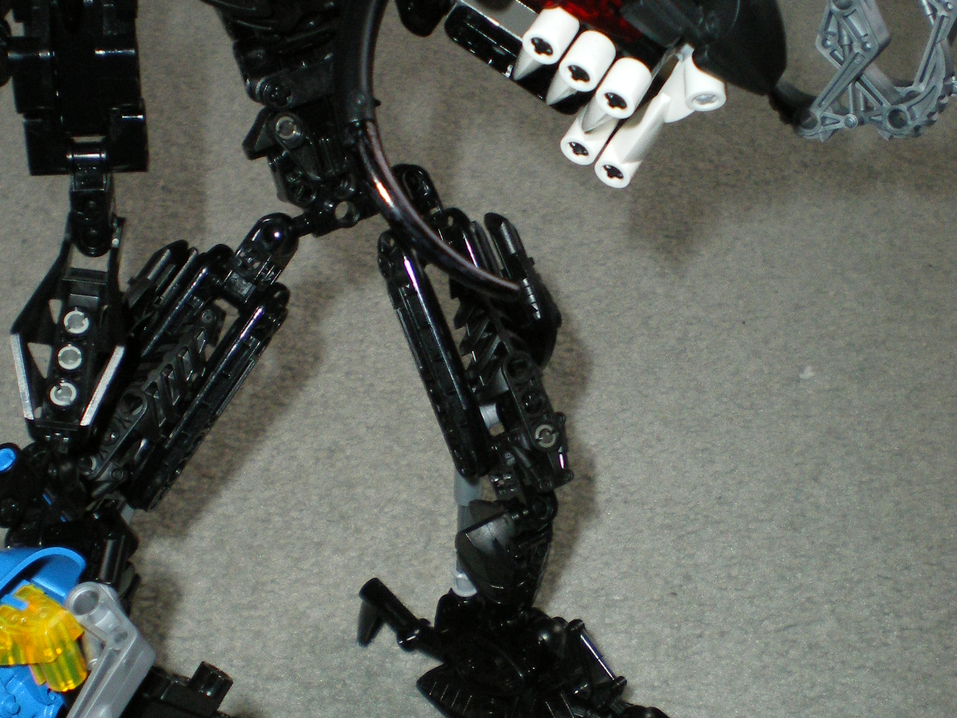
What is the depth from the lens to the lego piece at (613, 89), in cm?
27.8
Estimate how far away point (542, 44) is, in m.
0.27
